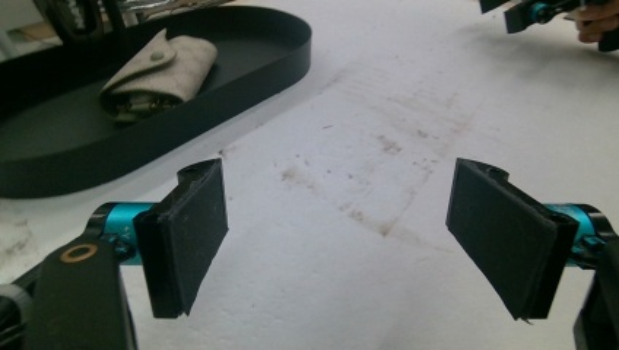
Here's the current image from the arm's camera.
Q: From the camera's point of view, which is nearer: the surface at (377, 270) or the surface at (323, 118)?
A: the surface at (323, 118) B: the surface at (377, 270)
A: B
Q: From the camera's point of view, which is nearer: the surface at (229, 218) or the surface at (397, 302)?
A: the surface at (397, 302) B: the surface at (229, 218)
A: A
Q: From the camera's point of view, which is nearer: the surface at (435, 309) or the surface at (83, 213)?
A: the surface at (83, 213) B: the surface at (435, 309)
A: B
